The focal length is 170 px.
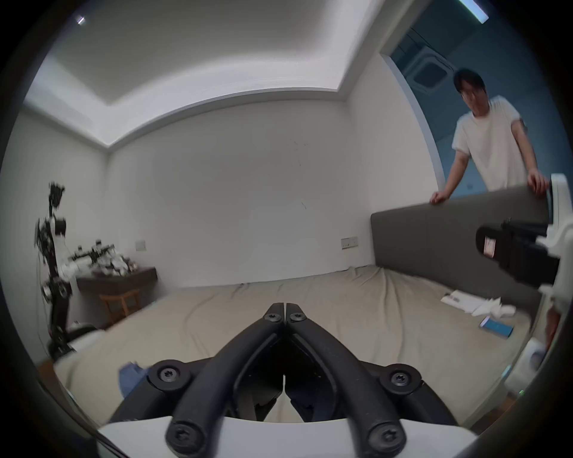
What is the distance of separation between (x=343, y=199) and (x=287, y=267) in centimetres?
82.1

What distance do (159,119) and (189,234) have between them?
1.40 metres

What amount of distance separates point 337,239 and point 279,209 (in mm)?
602

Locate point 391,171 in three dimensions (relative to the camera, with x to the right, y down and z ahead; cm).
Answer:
(83.9, -47.0, 114.6)

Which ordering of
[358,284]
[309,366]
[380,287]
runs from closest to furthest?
[309,366]
[380,287]
[358,284]

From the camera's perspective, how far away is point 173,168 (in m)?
1.42

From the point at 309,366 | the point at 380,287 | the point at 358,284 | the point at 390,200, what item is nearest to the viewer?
the point at 309,366

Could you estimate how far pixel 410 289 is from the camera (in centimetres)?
78.8

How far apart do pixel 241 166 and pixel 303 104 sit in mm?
979

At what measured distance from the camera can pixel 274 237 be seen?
1.49 meters

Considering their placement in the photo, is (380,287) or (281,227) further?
(281,227)

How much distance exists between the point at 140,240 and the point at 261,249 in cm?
138.7

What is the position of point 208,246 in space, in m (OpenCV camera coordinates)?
(-0.724, 0.153, 1.453)

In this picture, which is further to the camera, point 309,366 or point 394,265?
point 394,265

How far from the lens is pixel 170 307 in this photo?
3.144ft

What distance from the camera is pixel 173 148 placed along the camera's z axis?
1420 millimetres

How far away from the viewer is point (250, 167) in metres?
1.48

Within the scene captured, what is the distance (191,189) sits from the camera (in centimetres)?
144.0

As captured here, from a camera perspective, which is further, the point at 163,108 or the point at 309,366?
the point at 163,108

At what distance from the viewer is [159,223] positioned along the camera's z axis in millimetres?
1420

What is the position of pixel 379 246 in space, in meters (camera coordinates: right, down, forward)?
(0.837, 0.148, 1.390)

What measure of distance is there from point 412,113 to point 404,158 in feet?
1.12

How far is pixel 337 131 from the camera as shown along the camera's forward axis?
5.009ft
